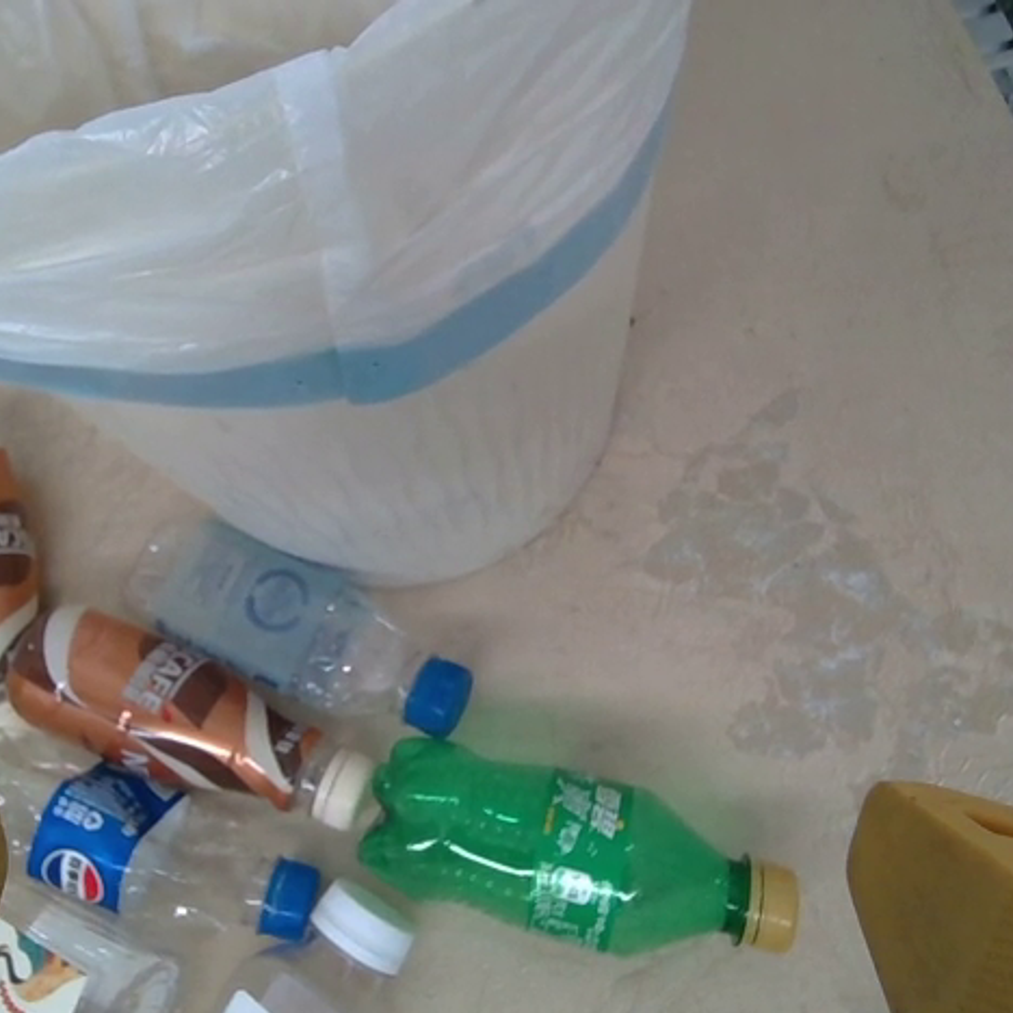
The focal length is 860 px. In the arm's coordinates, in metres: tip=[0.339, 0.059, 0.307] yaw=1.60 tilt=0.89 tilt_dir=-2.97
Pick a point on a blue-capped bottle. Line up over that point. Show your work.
Blue-capped bottle: at (278, 615)
Going straight down, the gripper lands at: (549, 866)
Error right in the image ≈ -0.110 m
Error up in the image ≈ 0.100 m
Image right, in the arm's axes = (cos(yaw), sin(yaw)) = (cos(1.60), sin(1.60)) = (-0.029, 1.000)
Image up, in the arm's axes = (-sin(yaw), cos(yaw)) = (-1.000, -0.029)
Move = error right * image right + error up * image up = -0.110 * (-0.029, 1.000) + 0.100 * (-1.000, -0.029) = (-0.097, -0.113) m
Target = tip + move = (0.339, 0.059) + (-0.097, -0.113) = (0.242, -0.054) m
Length of the move = sqrt((-0.097)^2 + (-0.113)^2) = 0.149 m
Lined up already (within 0.02 m)? 0.149 >= 0.02, so no
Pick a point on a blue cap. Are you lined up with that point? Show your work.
Blue cap: at (440, 691)
Going straight down, the gripper lands at: (549, 866)
Error right in the image ≈ -0.043 m
Error up in the image ≈ 0.068 m
Image right, in the arm's axes = (cos(yaw), sin(yaw)) = (cos(1.60), sin(1.60)) = (-0.029, 1.000)
Image up, in the arm's axes = (-sin(yaw), cos(yaw)) = (-1.000, -0.029)
Move = error right * image right + error up * image up = -0.043 * (-0.029, 1.000) + 0.068 * (-1.000, -0.029) = (-0.067, -0.045) m
Target = tip + move = (0.339, 0.059) + (-0.067, -0.045) = (0.272, 0.014) m
Length of the move = sqrt((-0.067)^2 + (-0.045)^2) = 0.081 m
Lined up (within 0.02 m)? 0.081 >= 0.02, so no
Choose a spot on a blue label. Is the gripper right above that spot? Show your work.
Blue label: at (100, 812)
Going straight down, the gripper lands at: (549, 866)
Error right in the image ≈ -0.178 m
Error up in the image ≈ 0.020 m
Image right, in the arm's axes = (cos(yaw), sin(yaw)) = (cos(1.60), sin(1.60)) = (-0.029, 1.000)
Image up, in the arm's axes = (-sin(yaw), cos(yaw)) = (-1.000, -0.029)
Move = error right * image right + error up * image up = -0.178 * (-0.029, 1.000) + 0.020 * (-1.000, -0.029) = (-0.015, -0.179) m
Target = tip + move = (0.339, 0.059) + (-0.015, -0.179) = (0.324, -0.120) m
Length of the move = sqrt((-0.015)^2 + (-0.179)^2) = 0.180 m
Lined up (within 0.02 m)? 0.180 >= 0.02, so no
